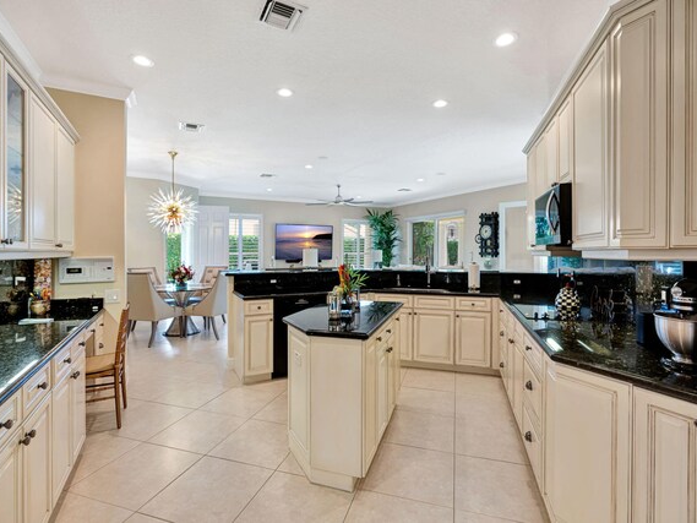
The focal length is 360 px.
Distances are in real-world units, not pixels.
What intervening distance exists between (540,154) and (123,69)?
3.46 m

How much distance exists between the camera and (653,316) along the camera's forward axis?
1775 mm

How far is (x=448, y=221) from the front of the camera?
8.86 meters

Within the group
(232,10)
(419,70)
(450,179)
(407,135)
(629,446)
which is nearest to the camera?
(629,446)

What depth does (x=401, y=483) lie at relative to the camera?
220 cm

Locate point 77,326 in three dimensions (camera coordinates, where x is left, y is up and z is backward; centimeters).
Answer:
(177, -42, -235)

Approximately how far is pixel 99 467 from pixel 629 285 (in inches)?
145

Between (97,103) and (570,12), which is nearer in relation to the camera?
(570,12)

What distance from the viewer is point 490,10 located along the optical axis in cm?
219

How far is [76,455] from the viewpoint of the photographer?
2209 mm

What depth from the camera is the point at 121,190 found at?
10.9ft

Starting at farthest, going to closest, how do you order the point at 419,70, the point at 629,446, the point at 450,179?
the point at 450,179 > the point at 419,70 > the point at 629,446

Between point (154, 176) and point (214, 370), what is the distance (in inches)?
172

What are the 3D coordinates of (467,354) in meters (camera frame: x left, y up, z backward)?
(-1.35, -1.06, -4.14)

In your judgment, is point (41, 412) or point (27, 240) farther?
point (27, 240)

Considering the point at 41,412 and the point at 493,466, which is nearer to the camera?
the point at 41,412

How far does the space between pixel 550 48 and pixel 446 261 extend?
21.6 feet

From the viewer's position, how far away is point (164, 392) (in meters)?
3.61

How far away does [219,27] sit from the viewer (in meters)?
2.37

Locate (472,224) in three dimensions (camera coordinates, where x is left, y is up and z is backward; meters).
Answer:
(-2.72, 0.81, -8.01)

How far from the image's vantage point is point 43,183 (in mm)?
2493

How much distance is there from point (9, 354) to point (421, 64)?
3170mm

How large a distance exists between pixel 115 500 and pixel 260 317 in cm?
203
